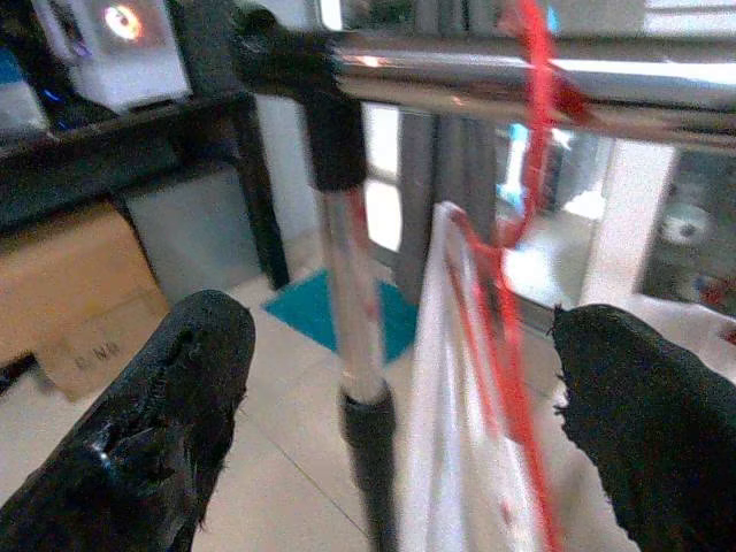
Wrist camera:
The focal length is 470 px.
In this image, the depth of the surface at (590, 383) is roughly 8.7 centimetres.
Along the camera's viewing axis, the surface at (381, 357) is 24.3 centimetres out.
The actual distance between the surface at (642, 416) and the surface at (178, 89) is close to 122.8 centimetres.
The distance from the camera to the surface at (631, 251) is 60.3 centimetres.
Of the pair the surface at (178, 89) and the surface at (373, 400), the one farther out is the surface at (178, 89).
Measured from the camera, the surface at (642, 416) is 7.4 centimetres away.
